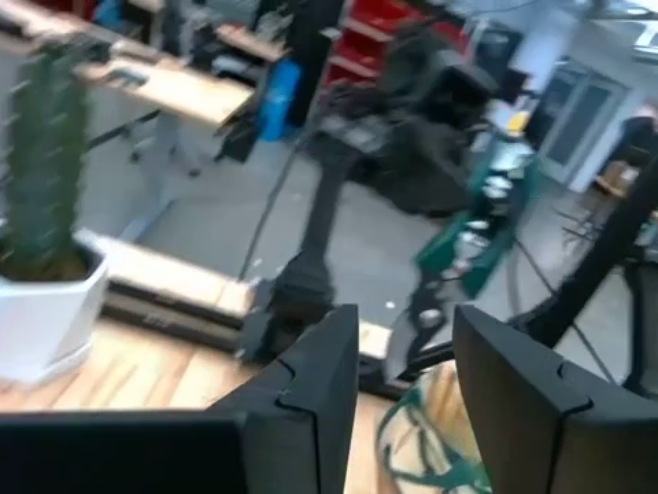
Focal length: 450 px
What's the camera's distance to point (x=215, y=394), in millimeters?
602 millimeters.
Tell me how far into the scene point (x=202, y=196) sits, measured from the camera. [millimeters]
2844 millimeters.
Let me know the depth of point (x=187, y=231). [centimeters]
246.4 centimeters.
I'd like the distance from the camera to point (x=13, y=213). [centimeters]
46.6 centimeters.
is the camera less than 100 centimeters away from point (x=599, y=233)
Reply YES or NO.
YES.
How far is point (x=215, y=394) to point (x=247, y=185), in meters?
2.737 meters.
